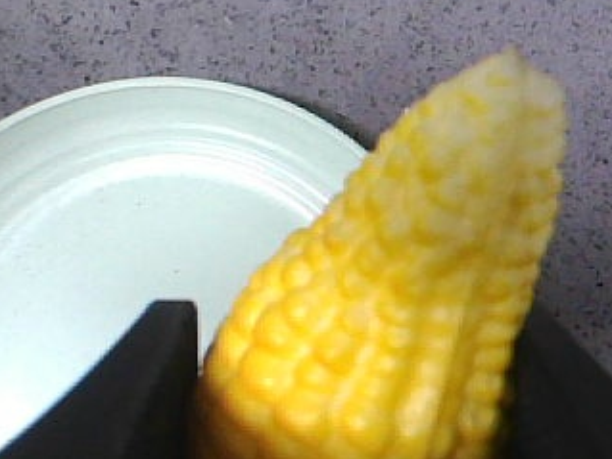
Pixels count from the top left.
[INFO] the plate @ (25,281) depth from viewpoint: 32.8 cm
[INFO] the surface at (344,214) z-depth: 10.3 cm
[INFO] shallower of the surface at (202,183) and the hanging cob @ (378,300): the hanging cob @ (378,300)
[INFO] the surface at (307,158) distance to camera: 32.6 cm
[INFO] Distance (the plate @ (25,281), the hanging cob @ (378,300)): 25.2 cm
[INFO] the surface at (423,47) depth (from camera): 36.0 cm
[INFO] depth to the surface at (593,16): 36.8 cm
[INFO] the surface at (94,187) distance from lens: 33.1 cm
